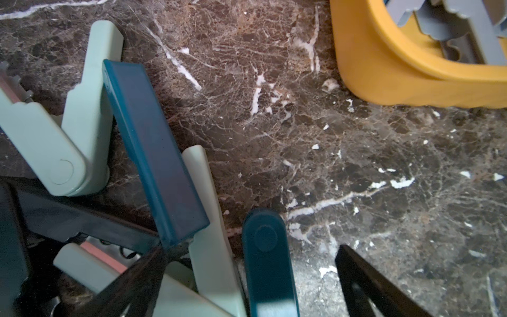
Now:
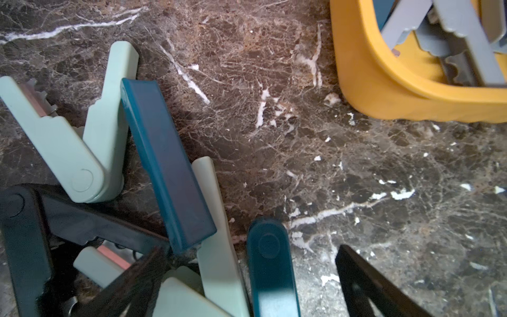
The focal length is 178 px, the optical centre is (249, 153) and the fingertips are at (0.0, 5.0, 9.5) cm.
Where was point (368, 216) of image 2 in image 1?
[367, 206]
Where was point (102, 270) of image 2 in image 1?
[86, 268]
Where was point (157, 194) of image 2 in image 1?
[145, 186]
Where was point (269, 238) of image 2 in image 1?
[265, 230]
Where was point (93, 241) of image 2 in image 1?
[75, 238]
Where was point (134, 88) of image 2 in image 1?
[117, 71]
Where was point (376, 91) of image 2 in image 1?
[379, 73]
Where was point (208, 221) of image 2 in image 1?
[200, 214]
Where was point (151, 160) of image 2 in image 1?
[138, 150]
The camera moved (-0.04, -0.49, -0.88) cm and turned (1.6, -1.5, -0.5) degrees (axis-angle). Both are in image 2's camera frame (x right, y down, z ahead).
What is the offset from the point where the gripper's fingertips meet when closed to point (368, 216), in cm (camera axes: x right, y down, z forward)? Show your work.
Match in image 1: (367, 206)
Lens distortion: small
With the camera's turn undone = (367, 206) rotated by (-1.6, 1.5, 0.5) degrees = (374, 214)
Disparity in x = 374 - 368 = 6 px, too small to triangulate
Depth by eye ≈ 15.5 cm
Right of the camera ≈ 10.4 cm
Down from the camera ≈ 5.2 cm
From the fingertips = (right, down, depth) - fingertips = (10.4, 5.2, 15.5) - (0.0, 5.0, 9.5) = (10.4, 0.2, 6.0) cm
Between the fingers? no
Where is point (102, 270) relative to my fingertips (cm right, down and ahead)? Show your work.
Match in image 1: (86, 268)
Lens distortion: small
With the camera's turn undone = (86, 268) rotated by (-1.6, 1.5, 0.5) degrees = (91, 271)
Disparity in x = 91 - 102 = -11 px
Pixels from centre = 91 - 249 = -158 px
Depth = (focal length · move right - pixels from centre · move ahead) / disparity = (178 · (-0.04) - (-158) · (-0.88)) / (-11) = (-7.12 - 139.04) / (-11) = -146.16 / (-11) = 13.3 cm
Right of the camera ≈ -11.0 cm
Down from the camera ≈ 8.2 cm
From the fingertips = (right, down, depth) - fingertips = (-11.0, 8.2, 13.3) - (0.0, 5.0, 9.5) = (-11.0, 3.2, 3.8) cm
Between the fingers? no
